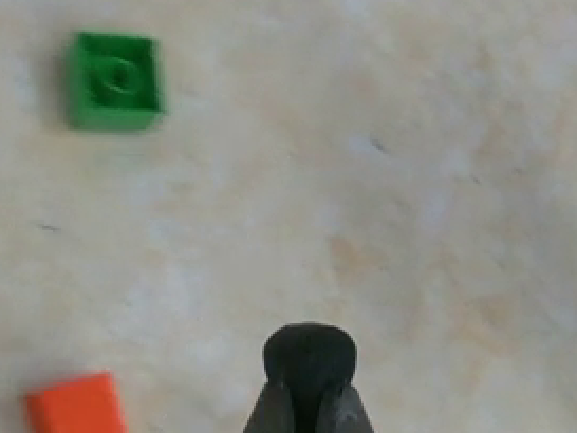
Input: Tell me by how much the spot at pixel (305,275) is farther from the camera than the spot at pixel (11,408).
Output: 2.7 inches
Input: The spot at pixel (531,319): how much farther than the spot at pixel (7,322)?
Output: 4.5 inches
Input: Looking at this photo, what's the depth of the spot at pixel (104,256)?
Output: 13.7 inches
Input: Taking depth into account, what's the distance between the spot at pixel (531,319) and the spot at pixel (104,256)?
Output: 8.3 inches
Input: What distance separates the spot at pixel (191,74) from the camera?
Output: 15.2 inches
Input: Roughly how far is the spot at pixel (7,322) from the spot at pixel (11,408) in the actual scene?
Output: 1.2 inches
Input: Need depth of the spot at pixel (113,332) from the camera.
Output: 13.4 inches
